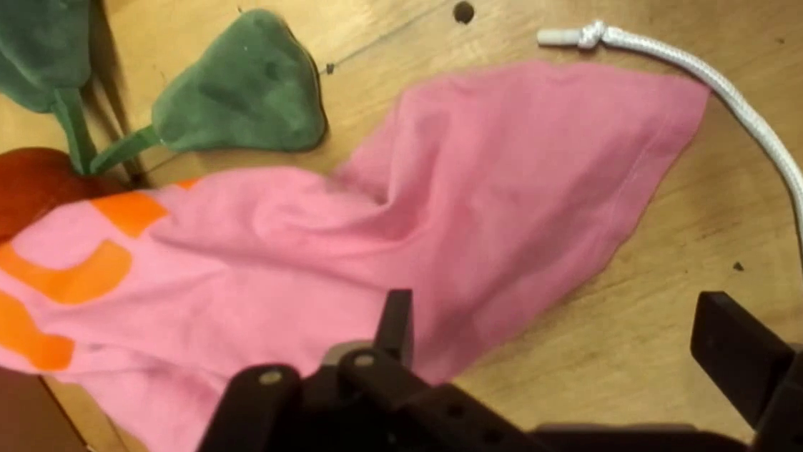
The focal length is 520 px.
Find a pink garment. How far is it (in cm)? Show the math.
Location: (478, 209)
Edge pixels: (68, 364), (697, 124)
Apparent size = √((697 − 68)² + (364 − 124)²) = 673 px
True size ≈ 28.1 cm
Depth = focal length × true size ÷ apparent size = 520 × 28.1 ÷ 673 = 21.7 cm
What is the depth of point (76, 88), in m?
0.266
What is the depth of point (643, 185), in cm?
22.8
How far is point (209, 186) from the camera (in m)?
0.222
